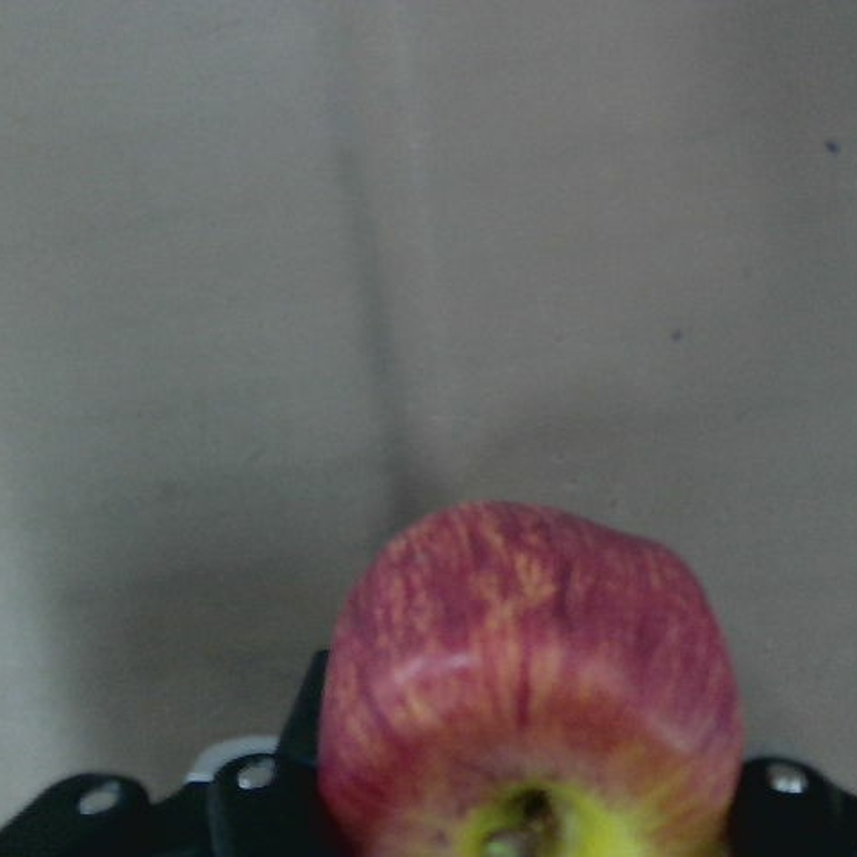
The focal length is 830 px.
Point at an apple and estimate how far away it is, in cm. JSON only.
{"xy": [531, 700], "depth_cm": 9.9}
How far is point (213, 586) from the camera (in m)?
0.164
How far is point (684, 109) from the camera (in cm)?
14.2
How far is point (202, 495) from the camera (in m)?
0.161
